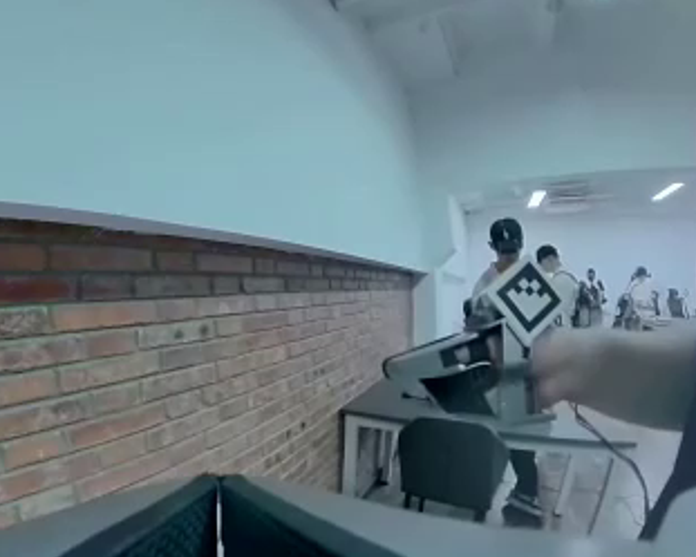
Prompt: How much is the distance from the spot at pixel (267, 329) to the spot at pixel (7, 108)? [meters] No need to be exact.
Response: 0.89 meters

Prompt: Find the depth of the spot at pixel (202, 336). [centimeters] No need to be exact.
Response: 78 centimeters

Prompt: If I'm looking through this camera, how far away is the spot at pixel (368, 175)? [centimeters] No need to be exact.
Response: 166 centimeters

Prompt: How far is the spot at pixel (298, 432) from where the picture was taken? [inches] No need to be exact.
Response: 47 inches

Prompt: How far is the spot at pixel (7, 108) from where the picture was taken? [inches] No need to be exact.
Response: 11 inches

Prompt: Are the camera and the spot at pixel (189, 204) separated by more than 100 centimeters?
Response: no

